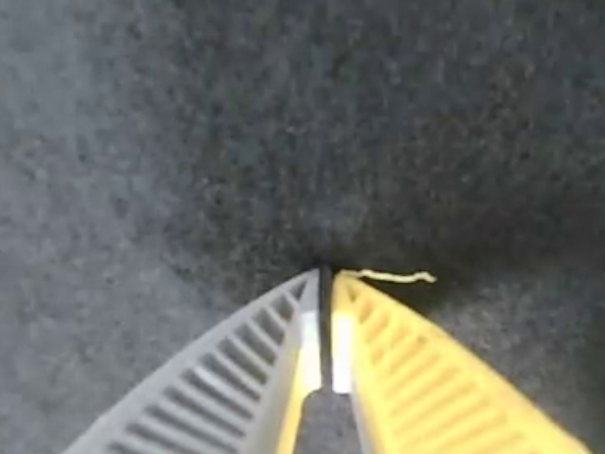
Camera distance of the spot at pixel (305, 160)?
5.0 in
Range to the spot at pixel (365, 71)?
4.6 in
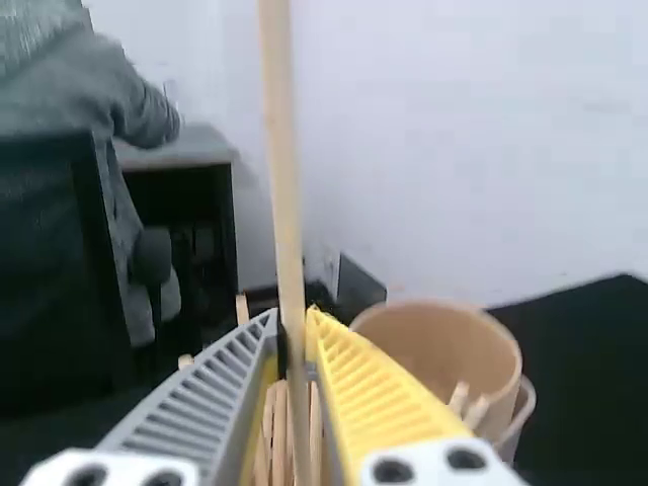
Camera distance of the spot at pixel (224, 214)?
56.1 in
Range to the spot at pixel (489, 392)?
8.5 in
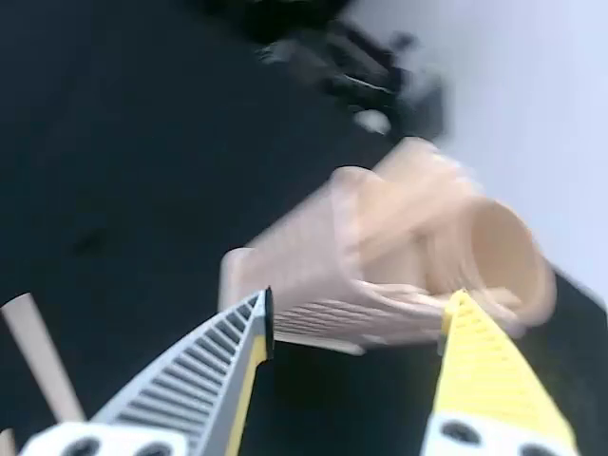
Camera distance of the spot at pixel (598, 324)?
27.3 in
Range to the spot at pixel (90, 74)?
13.9 in
